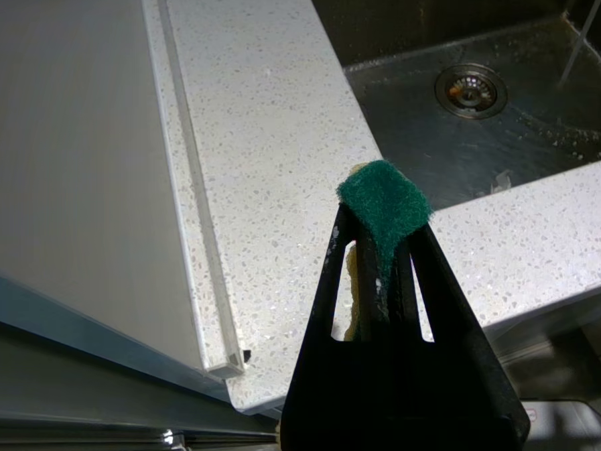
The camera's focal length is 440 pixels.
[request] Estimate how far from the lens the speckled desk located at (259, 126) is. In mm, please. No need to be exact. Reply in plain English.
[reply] I'd estimate 408 mm.
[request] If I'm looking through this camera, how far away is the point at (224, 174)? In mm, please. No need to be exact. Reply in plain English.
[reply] It's roughly 387 mm from the lens.
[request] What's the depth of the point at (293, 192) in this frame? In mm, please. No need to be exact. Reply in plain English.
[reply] 368 mm, roughly.
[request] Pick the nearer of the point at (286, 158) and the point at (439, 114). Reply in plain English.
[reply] Closer: the point at (286, 158)
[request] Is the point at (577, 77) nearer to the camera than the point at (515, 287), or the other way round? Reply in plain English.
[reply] The point at (515, 287) is nearer the lens.
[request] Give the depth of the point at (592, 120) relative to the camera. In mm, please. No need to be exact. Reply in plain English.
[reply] Around 645 mm.
